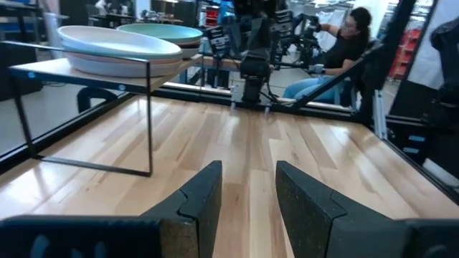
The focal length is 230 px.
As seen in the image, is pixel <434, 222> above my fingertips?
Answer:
No.
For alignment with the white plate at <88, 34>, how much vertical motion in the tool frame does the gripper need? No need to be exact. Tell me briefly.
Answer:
About 8cm up.
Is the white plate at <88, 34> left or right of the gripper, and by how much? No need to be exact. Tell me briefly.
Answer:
From here, 26cm to the left.
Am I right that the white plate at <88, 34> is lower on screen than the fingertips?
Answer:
No.
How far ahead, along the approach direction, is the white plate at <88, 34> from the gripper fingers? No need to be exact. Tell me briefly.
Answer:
34cm more.
